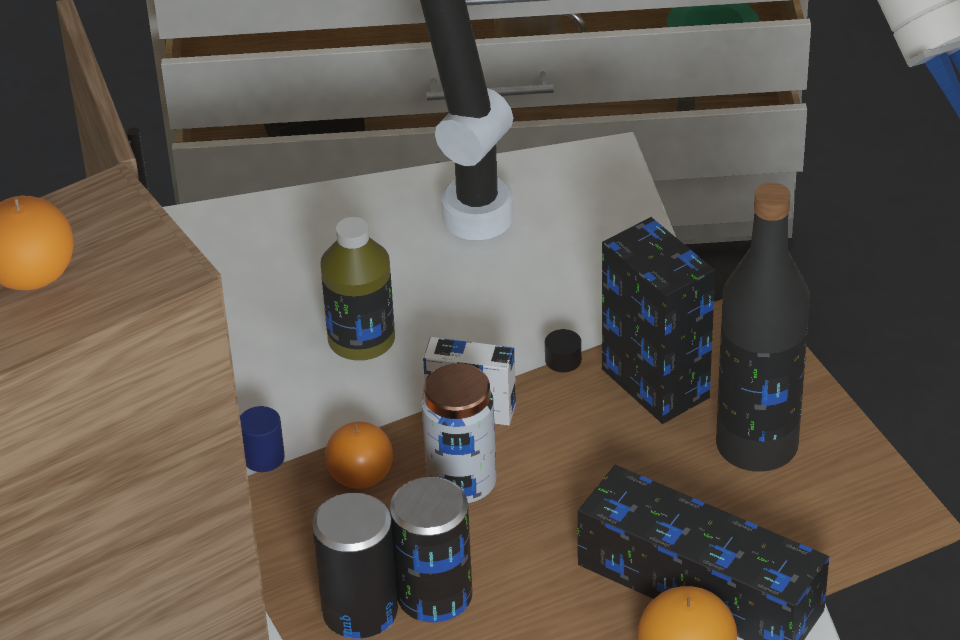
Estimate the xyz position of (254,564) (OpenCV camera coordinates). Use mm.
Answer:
(-188, 204, 2181)

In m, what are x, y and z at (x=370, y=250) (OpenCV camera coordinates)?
(-0.102, -0.065, 2.443)

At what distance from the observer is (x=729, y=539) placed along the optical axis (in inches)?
87.73

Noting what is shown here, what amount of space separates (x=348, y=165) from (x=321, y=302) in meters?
0.726

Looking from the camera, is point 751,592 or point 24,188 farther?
point 24,188

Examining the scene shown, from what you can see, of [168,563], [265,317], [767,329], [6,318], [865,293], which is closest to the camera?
[6,318]

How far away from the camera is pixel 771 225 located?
2210mm

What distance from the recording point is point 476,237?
262.0cm

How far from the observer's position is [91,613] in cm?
210.1

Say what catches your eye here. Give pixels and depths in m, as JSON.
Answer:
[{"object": "cylinder", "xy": [262, 438], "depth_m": 2.370}, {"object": "box", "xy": [657, 319], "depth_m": 2.350}]

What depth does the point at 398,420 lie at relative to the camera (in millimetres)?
2445

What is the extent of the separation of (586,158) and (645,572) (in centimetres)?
59.9

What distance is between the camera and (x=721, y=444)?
7.845 feet

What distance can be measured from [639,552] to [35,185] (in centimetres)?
174.3

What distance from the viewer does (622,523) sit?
224.5 cm

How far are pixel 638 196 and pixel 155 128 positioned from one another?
134.6 centimetres

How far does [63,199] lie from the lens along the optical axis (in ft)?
6.672

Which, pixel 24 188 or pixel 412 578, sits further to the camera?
pixel 24 188
